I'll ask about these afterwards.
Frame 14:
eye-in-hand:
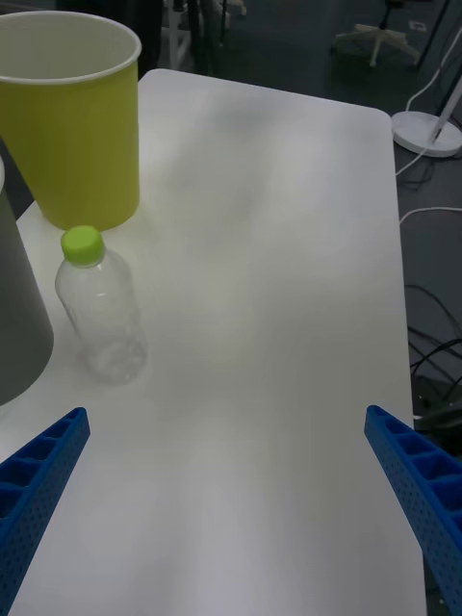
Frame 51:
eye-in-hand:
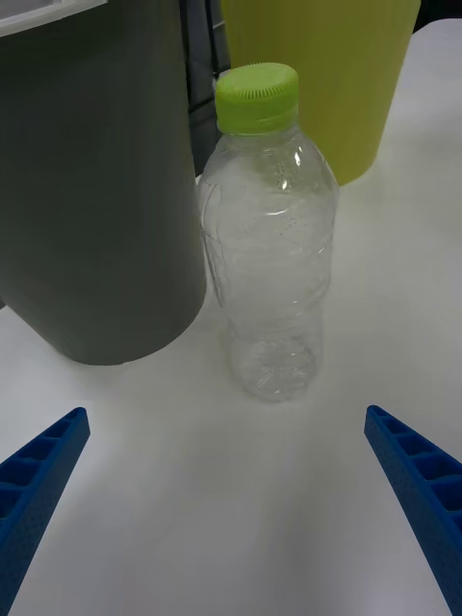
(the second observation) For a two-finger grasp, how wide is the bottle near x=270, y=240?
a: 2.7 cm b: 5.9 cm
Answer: b: 5.9 cm
